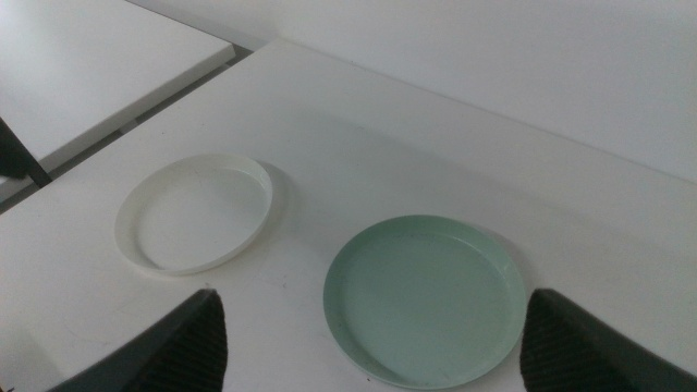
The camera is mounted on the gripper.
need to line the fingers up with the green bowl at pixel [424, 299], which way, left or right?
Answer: Should be right.
